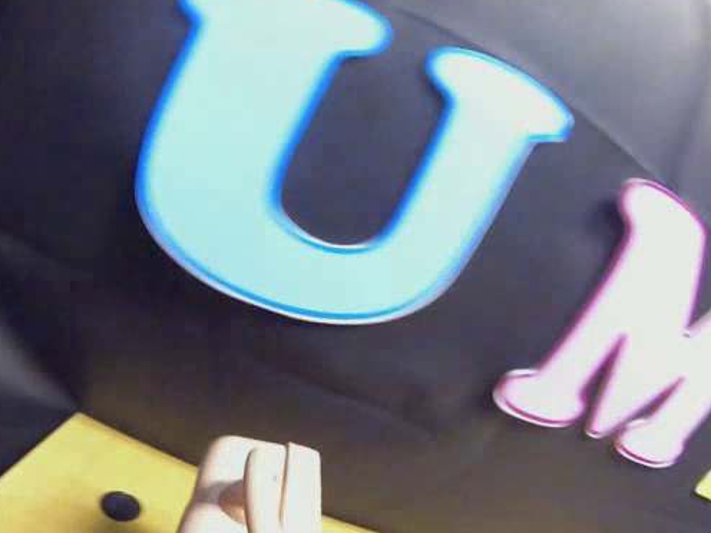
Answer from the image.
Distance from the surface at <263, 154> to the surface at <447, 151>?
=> roughly 151 mm
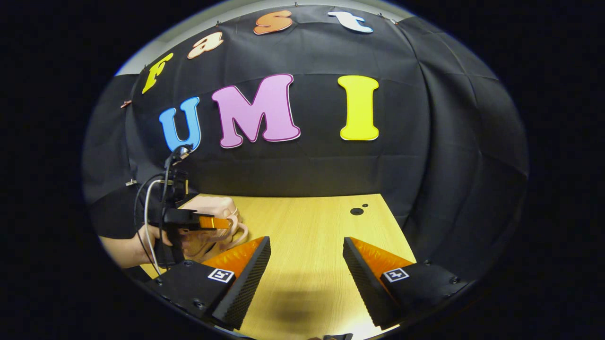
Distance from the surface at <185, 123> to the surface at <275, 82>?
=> roughly 490 mm
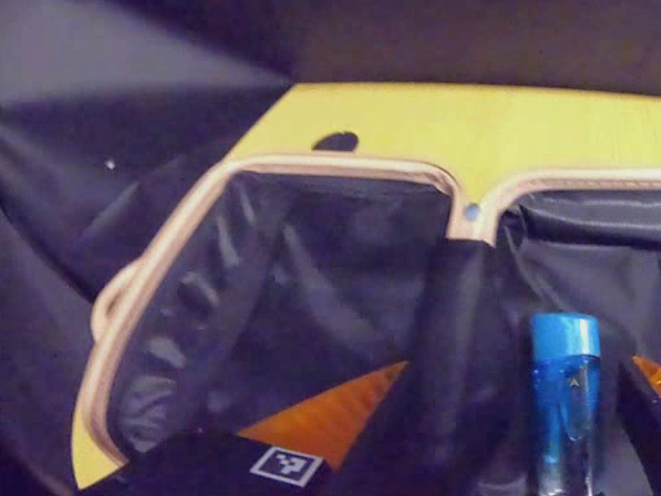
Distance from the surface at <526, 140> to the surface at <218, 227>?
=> roughly 296 mm
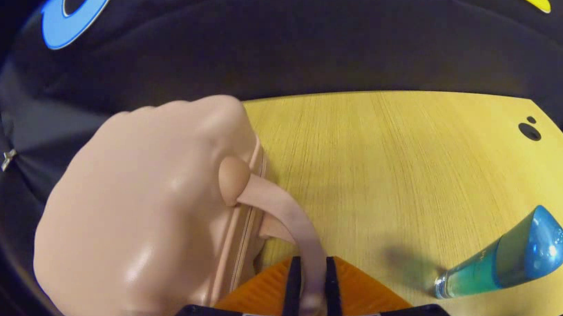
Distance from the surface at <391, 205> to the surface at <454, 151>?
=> roughly 130 mm
